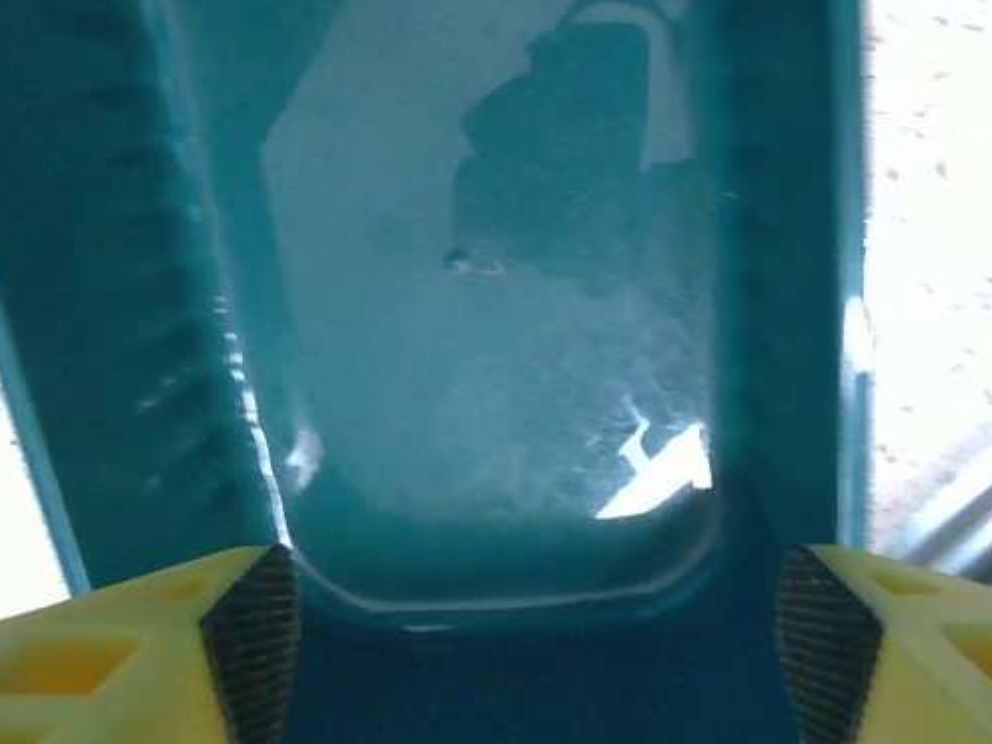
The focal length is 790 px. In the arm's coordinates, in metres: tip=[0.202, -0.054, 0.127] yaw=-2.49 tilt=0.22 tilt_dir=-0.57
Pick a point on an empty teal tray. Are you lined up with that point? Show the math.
Empty teal tray: at (483, 309)
Spot straight below the gripper: (569, 313)
Error right in the picture ≈ -0.023 m
Error up in the picture ≈ 0.001 m
Picture right, in the arm's axes = (cos(yaw), sin(yaw)) = (cos(-2.49), sin(-2.49)) = (-0.795, -0.606)
Picture up, in the arm's axes = (-sin(yaw), cos(yaw)) = (0.606, -0.795)
Move = error right × picture right + error up × picture up = -0.023 × (-0.795, -0.606) + 0.001 × (0.606, -0.795) = (0.019, 0.013) m
New position = tip + move = (0.202, -0.054) + (0.019, 0.013) = (0.221, -0.041) m
Distance to move = √(0.019² + 0.013²) = 0.023 m
Lined up (within 0.02 m)? 0.023 ≥ 0.02, so no
